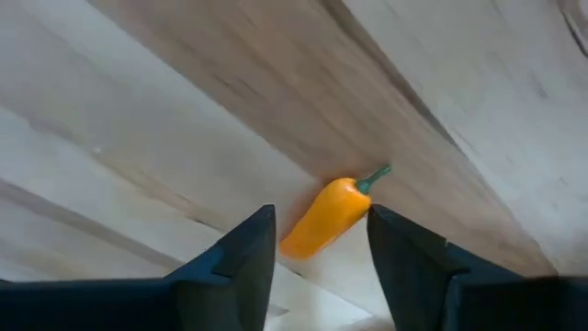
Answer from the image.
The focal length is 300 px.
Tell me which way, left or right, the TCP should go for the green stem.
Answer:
Right, no doubt.
